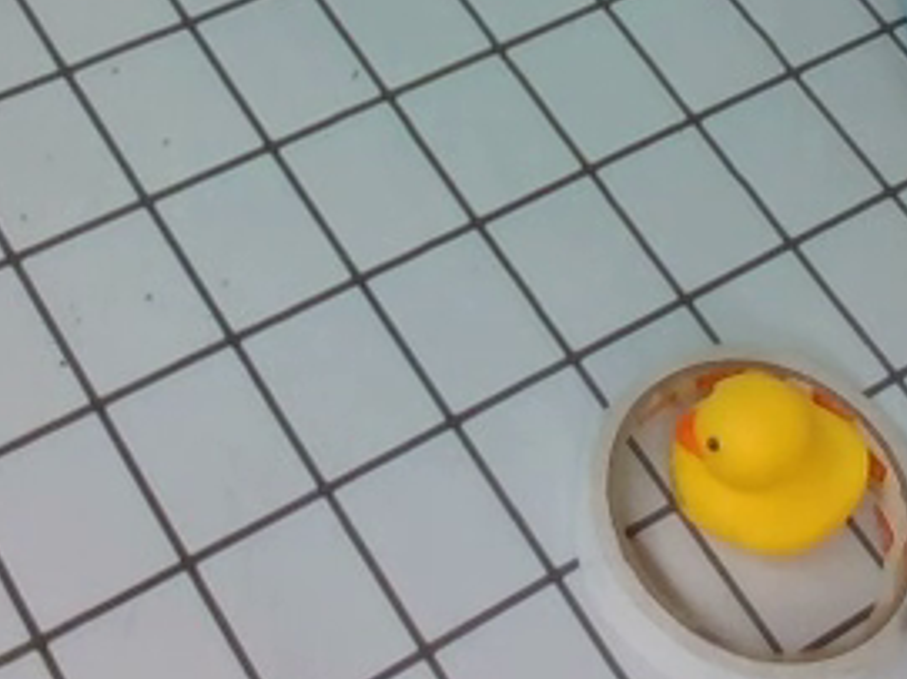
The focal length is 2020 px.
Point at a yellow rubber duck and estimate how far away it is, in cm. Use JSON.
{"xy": [771, 466], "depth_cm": 49.6}
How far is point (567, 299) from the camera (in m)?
0.55
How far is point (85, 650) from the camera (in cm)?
47.3
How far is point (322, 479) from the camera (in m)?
0.51
